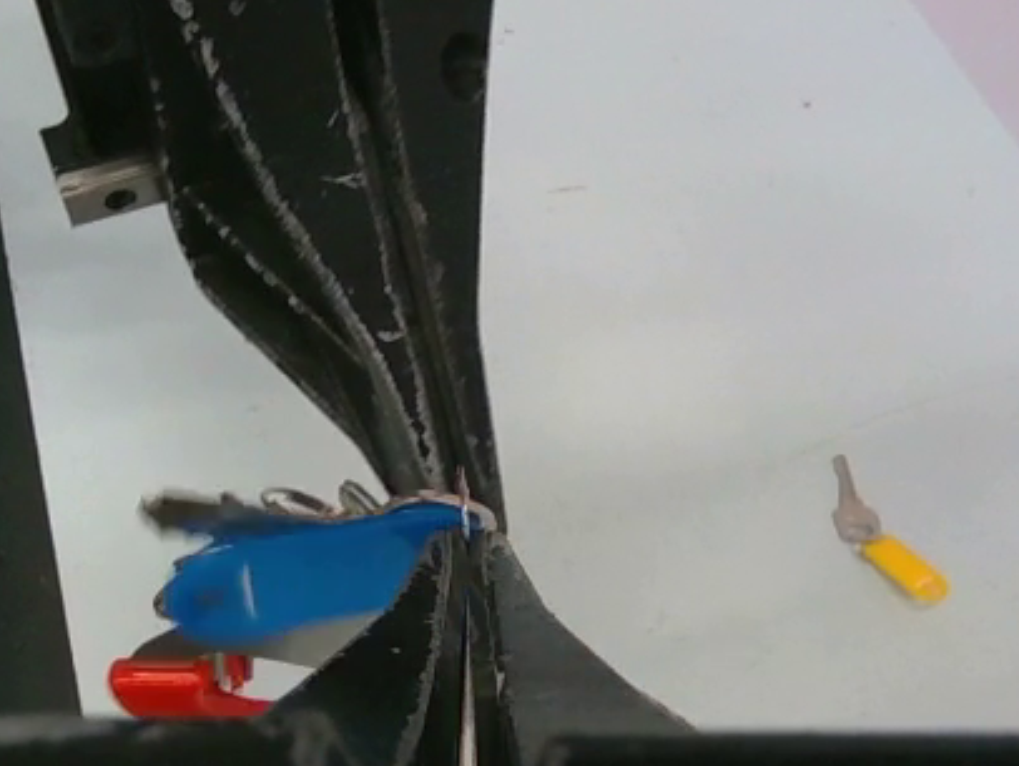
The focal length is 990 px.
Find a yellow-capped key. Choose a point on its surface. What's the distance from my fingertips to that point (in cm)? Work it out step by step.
Where the fingertips would meet: pixel (467, 551), depth ~ 14.9 cm
Yellow-capped key: pixel (857, 523), depth ~ 51.0 cm
Ahead = object depth - fingertip depth = 51.0 - 14.9 = 36.1 cm
Right of the fingertips ~ 20.0 cm
Down from the fingertips ~ 2.7 cm
Distance = sqrt(ahead**2 + right**2 + down**2) = sqrt(36.1**2 + 20.0**2 + 2.7**2) = 41.4 cm
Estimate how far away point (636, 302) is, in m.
0.551
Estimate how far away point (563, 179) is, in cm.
58.5
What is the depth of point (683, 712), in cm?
43.8
